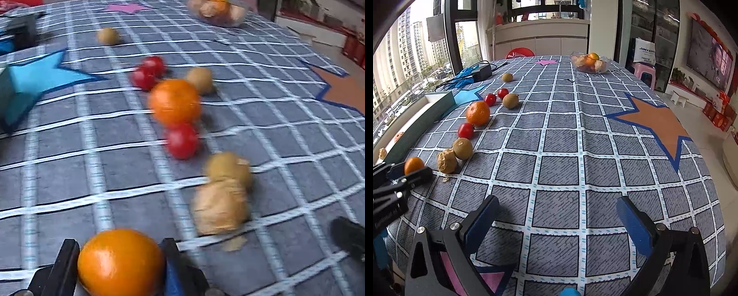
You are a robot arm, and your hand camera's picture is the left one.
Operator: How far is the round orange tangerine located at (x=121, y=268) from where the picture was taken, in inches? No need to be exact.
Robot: 3 inches.
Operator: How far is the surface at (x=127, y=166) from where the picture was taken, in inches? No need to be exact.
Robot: 6 inches.
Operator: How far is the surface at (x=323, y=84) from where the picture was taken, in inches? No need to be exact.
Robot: 13 inches.
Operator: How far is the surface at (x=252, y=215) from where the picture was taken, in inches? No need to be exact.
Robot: 6 inches.
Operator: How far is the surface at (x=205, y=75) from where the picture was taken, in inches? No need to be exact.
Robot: 9 inches.
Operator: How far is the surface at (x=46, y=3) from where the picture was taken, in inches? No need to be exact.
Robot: 48 inches.
